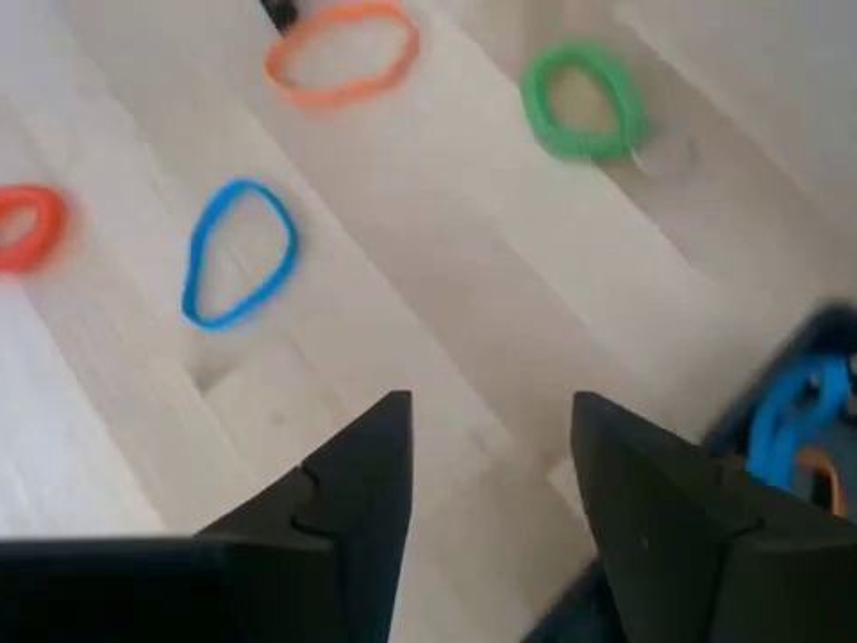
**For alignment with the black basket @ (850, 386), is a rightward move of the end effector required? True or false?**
True.

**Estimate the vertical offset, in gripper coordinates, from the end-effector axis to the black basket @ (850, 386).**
Down: 2.6 cm.

